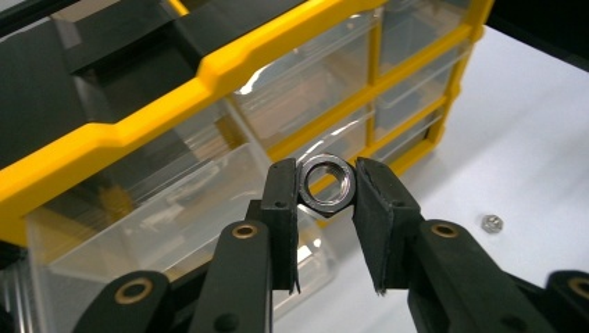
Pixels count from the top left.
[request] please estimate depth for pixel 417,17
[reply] 239 millimeters
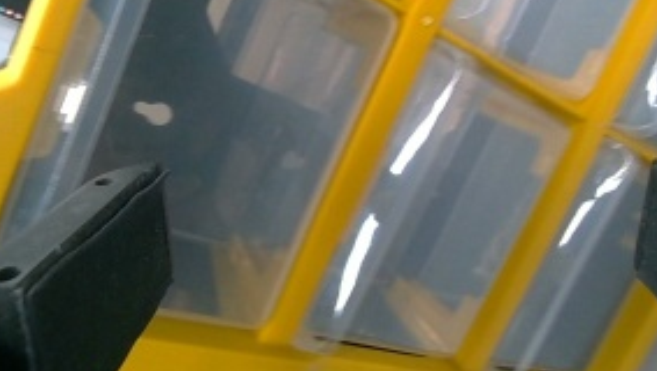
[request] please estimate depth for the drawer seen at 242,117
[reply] 148 millimeters
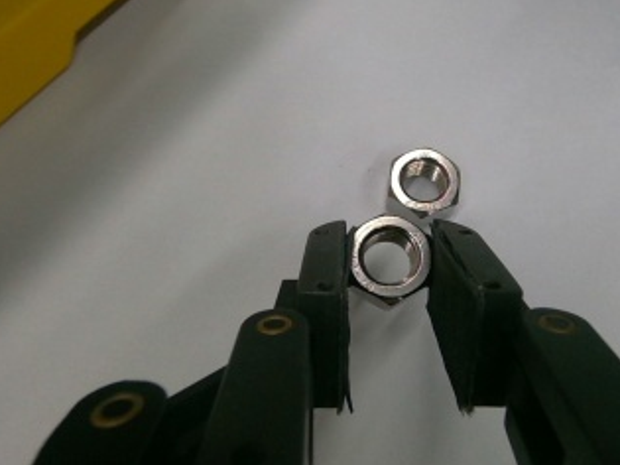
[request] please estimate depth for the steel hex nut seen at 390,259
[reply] 117 millimeters
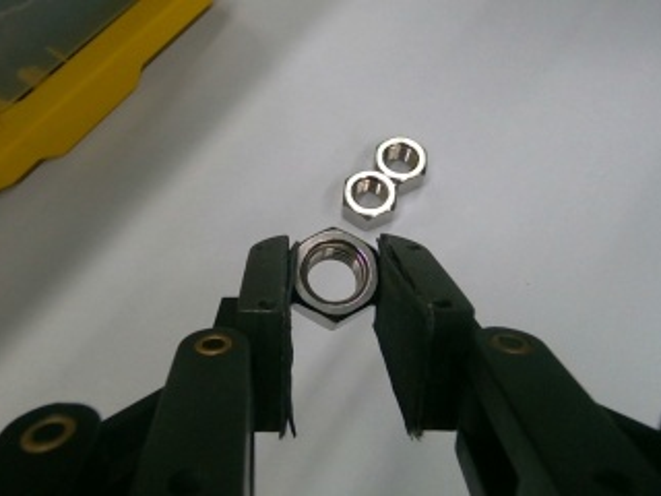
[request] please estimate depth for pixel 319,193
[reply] 190 millimeters
